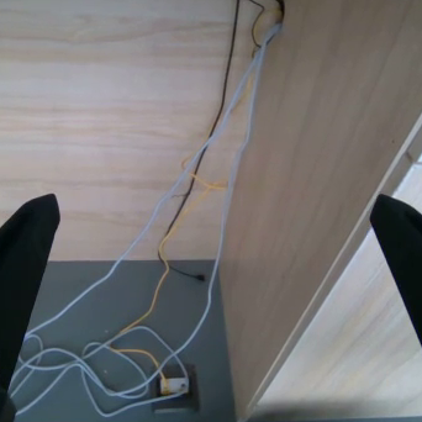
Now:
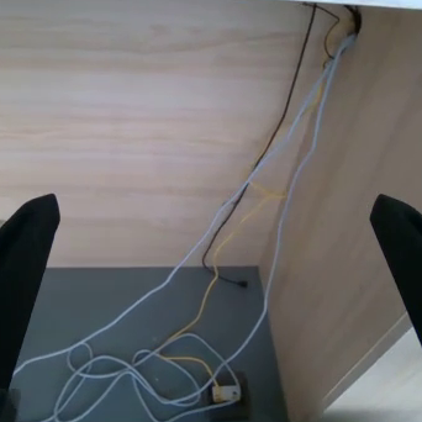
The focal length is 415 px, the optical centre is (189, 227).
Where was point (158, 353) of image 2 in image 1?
[108, 345]
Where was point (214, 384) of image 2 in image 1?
[160, 376]
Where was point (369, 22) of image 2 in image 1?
[289, 10]
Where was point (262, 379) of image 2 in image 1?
[211, 372]
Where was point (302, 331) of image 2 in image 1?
[244, 323]
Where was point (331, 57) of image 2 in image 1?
[258, 46]
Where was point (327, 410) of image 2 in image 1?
[260, 402]
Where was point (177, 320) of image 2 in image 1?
[130, 313]
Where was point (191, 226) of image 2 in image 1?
[144, 219]
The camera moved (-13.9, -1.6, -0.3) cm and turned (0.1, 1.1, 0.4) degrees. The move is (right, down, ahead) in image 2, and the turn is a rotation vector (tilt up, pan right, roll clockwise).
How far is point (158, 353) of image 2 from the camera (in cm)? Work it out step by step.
Same point in image 1: (108, 345)
Lens distortion: small
Without the rotation = (108, 345) rotated by (-0.1, -1.1, -0.4) degrees = (100, 347)
Parallax in x = 100 - 158 = -58 px
Pixels from centre = 100 - 189 = -89 px
Depth = (focal length * move right - pixels from centre * move ahead) / parallax = (415 * (-13.9) - (-89) * (-0.3)) / (-58) = (-5768.5 - 26.7) / (-58) = -5795.2 / (-58) = 99.9 cm
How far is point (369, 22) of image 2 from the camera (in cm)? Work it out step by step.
Same point in image 1: (289, 10)
Lens distortion: small
Without the rotation = (289, 10) rotated by (-0.1, -1.1, -0.4) degrees = (279, 11)
Parallax in x = 279 - 369 = -90 px
Pixels from centre = 279 - 189 = 90 px
Depth = (focal length * move right - pixels from centre * move ahead) / parallax = (415 * (-13.9) - 90 * (-0.3)) / (-90) = (-5768.5 - (-27)) / (-90) = -5741.5 / (-90) = 63.8 cm
